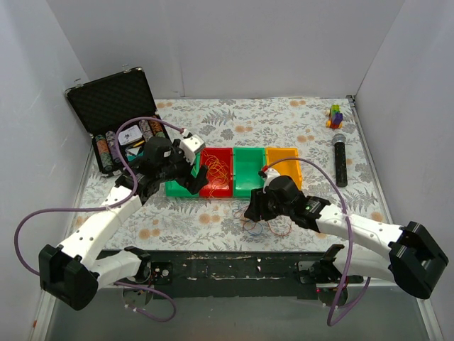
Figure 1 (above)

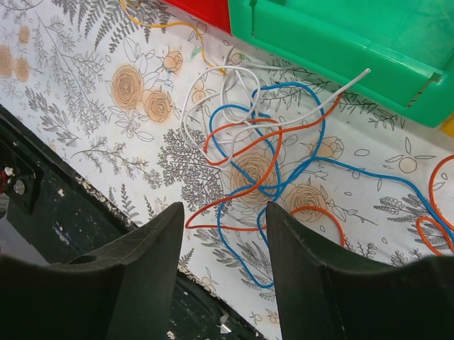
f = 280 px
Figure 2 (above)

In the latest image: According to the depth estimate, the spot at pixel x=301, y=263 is 0.078 m from the camera.
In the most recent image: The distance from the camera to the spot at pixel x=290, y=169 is 0.194 m.
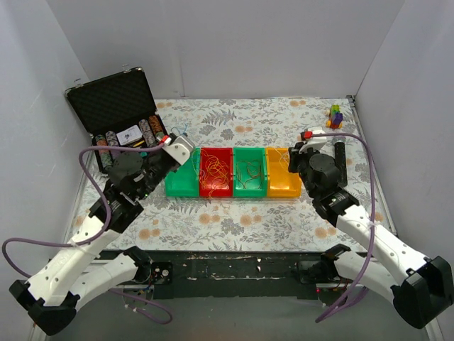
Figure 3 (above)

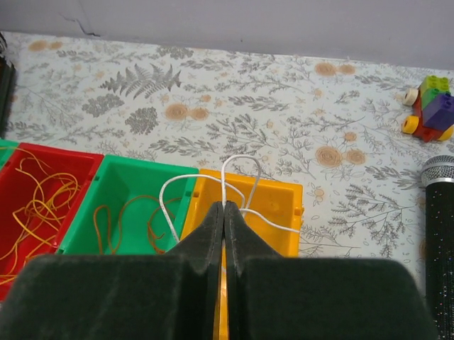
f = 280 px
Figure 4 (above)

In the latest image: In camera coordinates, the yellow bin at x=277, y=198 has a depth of 0.326 m.
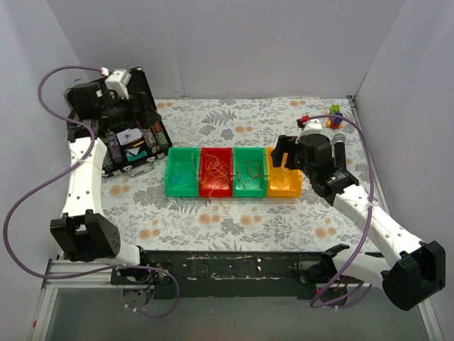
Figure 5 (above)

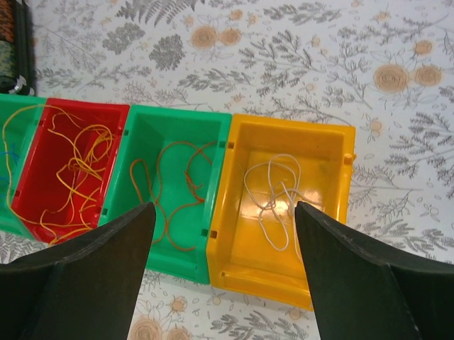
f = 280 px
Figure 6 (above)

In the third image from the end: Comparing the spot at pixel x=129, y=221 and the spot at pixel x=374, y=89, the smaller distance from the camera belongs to the spot at pixel x=129, y=221.
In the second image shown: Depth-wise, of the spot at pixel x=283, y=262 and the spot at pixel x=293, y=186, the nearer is the spot at pixel x=283, y=262.
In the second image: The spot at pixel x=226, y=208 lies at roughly 0.222 m from the camera.
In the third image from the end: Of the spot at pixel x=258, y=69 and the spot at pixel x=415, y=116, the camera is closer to the spot at pixel x=415, y=116.
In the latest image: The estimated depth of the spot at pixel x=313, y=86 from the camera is 0.359 m.
